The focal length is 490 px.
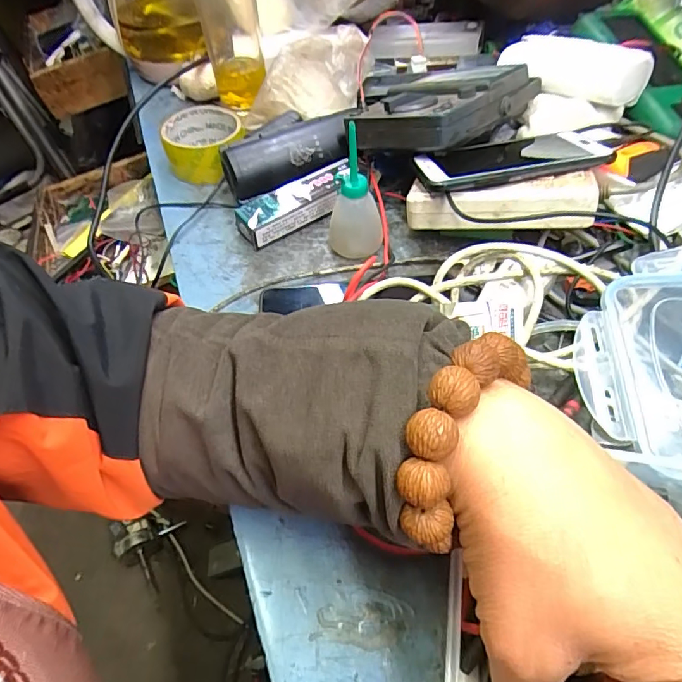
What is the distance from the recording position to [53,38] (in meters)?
1.084

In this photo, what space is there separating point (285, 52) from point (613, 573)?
573 mm

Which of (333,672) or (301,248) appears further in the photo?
(301,248)

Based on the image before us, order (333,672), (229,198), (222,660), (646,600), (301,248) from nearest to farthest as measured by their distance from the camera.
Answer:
1. (646,600)
2. (333,672)
3. (301,248)
4. (229,198)
5. (222,660)

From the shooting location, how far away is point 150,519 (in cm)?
105.5

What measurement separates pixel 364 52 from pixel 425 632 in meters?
0.599

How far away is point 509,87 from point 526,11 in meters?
0.166

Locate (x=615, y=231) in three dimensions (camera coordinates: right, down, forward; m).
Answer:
(0.229, -0.091, 0.411)

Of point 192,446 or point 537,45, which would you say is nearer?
point 192,446

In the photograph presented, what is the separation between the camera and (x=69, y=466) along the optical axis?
0.797 feet

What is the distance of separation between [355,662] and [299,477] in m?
0.126

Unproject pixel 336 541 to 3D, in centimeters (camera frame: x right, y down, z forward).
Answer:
(-0.2, 12.1, 29.8)

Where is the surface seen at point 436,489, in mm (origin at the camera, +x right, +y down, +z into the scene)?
(32, 51, 168)

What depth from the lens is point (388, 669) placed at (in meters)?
0.257

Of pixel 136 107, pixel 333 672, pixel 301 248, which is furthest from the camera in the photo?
pixel 136 107

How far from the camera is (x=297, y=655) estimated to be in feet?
0.859

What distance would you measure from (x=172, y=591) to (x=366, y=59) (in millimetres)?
1043

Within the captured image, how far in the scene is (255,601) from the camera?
0.923ft

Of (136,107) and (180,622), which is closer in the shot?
(136,107)

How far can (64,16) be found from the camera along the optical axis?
3.517 ft

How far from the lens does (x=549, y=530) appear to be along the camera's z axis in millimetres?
162

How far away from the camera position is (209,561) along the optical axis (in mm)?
1057
